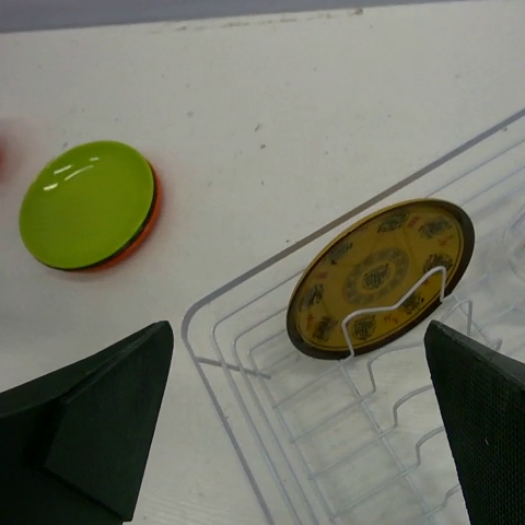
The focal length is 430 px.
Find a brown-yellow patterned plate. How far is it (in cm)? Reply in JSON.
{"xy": [368, 268], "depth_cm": 30.2}
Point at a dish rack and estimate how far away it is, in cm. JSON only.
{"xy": [340, 442], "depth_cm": 34.1}
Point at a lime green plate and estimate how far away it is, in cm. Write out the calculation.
Location: (85, 207)
Opposite edges: (35, 257), (138, 153)
Apparent size = sqrt((138 - 35)^2 + (257 - 153)^2) = 146 px
Physical size ≈ 15.0 cm
Depth = focal length * physical size / apparent size = 430 * 15.0 / 146 = 44.2 cm
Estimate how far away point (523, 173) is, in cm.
40.1
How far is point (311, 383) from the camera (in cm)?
34.4
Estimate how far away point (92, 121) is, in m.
0.531
